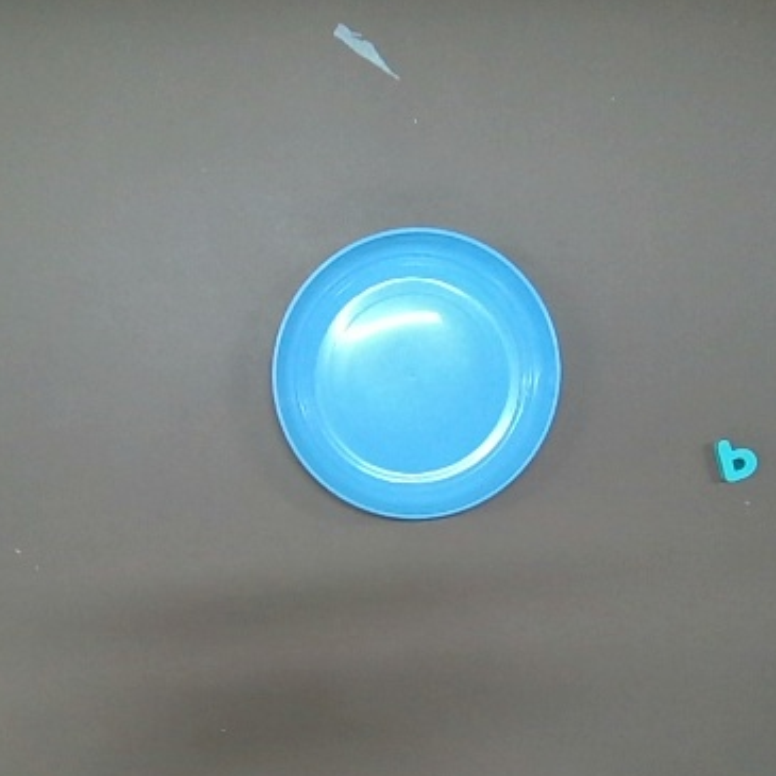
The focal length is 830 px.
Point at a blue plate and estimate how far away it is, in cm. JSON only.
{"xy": [415, 366], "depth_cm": 57.8}
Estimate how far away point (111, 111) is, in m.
0.560
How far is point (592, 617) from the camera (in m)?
0.613
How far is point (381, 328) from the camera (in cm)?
57.4
